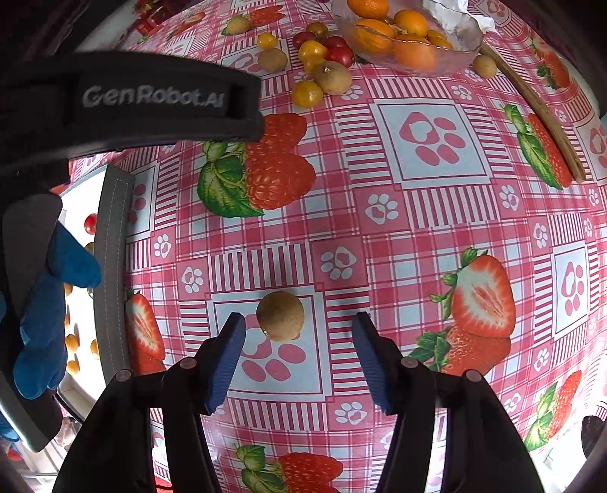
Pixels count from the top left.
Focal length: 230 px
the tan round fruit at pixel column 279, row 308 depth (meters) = 0.12
